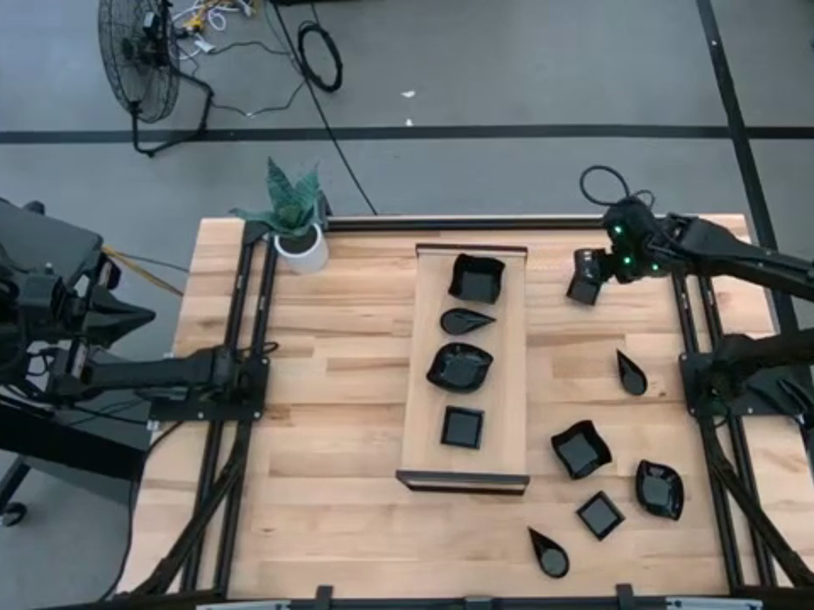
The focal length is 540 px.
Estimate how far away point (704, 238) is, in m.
0.754
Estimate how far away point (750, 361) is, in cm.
87.8
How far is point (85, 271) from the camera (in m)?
0.706
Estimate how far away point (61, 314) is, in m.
0.679
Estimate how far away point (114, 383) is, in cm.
90.7
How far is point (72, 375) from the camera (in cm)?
67.0
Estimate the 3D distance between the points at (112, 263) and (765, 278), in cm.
88.9
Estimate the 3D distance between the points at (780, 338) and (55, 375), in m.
0.993
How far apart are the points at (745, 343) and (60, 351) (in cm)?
98.8
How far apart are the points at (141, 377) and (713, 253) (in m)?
0.926
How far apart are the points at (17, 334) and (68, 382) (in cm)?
10.8
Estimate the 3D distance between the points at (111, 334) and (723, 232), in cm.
84.1
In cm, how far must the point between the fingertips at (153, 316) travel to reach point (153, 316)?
0.1
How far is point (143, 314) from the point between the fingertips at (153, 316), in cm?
1.2
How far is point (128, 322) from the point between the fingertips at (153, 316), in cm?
3.0
